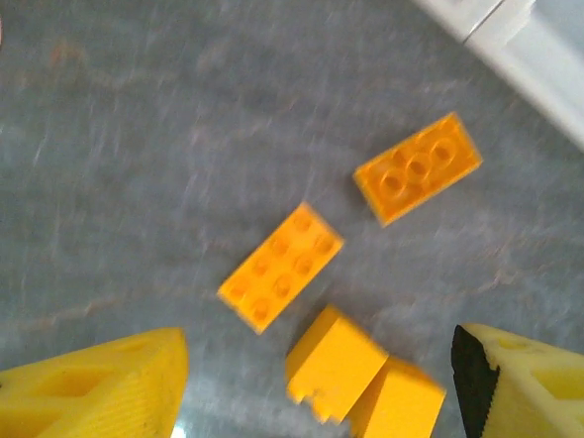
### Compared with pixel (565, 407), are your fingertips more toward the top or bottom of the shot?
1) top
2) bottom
1

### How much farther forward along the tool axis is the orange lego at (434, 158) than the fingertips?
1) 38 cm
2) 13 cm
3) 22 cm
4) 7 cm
2

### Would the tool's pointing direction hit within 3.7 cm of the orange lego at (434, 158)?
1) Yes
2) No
2

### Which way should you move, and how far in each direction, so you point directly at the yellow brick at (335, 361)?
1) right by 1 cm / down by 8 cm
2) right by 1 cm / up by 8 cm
1

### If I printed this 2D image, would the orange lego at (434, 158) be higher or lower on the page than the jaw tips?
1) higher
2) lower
1

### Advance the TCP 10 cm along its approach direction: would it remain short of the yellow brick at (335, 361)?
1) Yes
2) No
2

